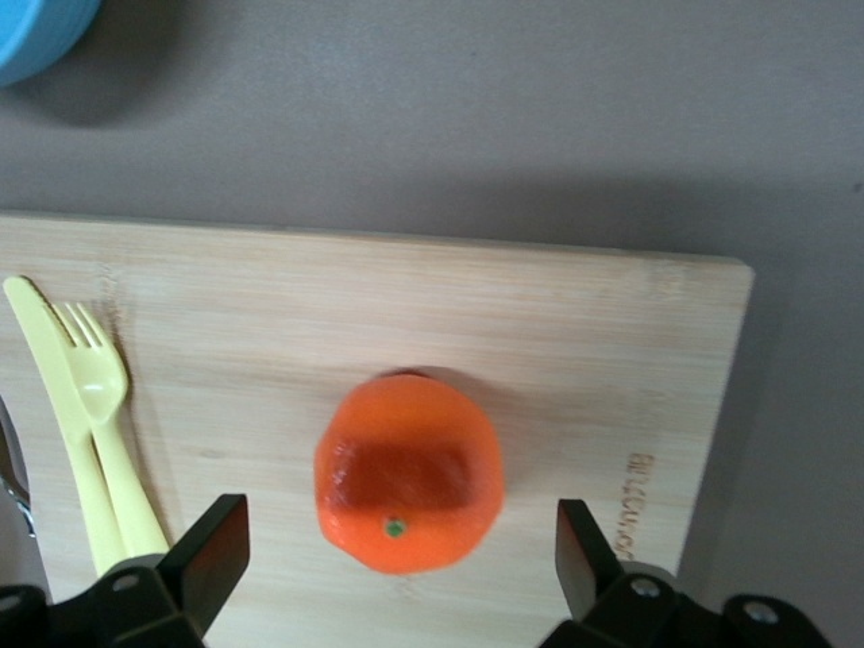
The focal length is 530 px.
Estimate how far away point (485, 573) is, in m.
0.256
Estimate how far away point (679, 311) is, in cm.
20.2
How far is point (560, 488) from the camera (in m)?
0.235
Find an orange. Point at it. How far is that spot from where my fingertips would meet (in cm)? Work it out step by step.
Where the fingertips would meet: at (403, 527), depth: about 16.4 cm
Orange: at (409, 478), depth: about 18.3 cm
Ahead = object depth - fingertip depth = 18.3 - 16.4 = 1.9 cm
Right of the fingertips: about 0.1 cm
Down from the fingertips: about -1.0 cm
Total distance = sqrt(ahead^2 + right^2 + down^2) = sqrt(1.9^2 + 0.1^2 + (-1.0)^2) = 2.1 cm
